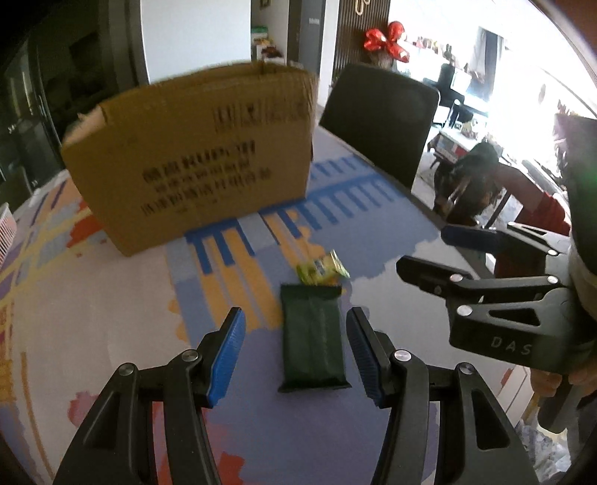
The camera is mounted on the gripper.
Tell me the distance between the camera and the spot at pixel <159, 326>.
17.2 cm
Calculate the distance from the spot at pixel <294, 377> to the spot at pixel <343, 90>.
81.9 cm
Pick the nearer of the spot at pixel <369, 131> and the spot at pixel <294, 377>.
the spot at pixel <294, 377>
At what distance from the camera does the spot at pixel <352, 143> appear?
69.1 cm
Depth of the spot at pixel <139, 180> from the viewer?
15.5 cm
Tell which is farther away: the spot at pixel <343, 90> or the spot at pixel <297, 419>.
the spot at pixel <343, 90>
